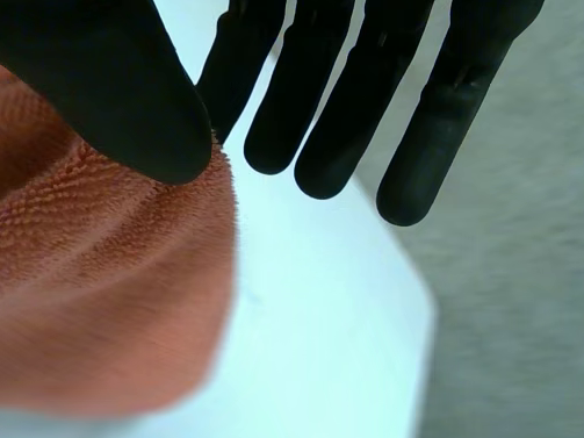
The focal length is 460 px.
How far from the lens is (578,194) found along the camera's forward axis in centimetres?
63.4

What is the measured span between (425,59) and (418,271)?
0.327 meters

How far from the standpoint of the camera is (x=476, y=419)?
816 mm

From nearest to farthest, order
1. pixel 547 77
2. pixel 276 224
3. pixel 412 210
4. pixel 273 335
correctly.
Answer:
pixel 412 210
pixel 273 335
pixel 276 224
pixel 547 77

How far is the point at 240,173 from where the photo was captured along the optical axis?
0.477m

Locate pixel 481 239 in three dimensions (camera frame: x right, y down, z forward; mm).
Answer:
(283, 31, 704)

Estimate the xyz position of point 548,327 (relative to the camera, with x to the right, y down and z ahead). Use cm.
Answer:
(38.6, 16.3, 71.3)

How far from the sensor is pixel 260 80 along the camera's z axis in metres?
0.638

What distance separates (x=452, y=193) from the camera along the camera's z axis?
27.31 inches

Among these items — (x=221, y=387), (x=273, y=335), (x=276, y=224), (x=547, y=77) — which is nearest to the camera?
(x=221, y=387)

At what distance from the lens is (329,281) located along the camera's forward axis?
0.513 m

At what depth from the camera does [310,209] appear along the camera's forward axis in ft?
1.846

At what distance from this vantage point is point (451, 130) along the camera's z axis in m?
0.119

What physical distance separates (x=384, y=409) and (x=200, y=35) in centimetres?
47.9

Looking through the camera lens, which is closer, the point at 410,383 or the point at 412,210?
the point at 412,210

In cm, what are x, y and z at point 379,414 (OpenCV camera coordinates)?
(8.6, 19.5, 46.6)

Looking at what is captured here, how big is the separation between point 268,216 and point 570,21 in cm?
44.3

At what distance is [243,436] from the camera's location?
321 mm

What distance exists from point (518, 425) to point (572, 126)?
19.72 inches

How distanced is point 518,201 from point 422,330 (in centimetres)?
22.8

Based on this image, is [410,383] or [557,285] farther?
[557,285]

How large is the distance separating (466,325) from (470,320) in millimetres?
14

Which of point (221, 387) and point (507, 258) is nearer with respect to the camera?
point (221, 387)
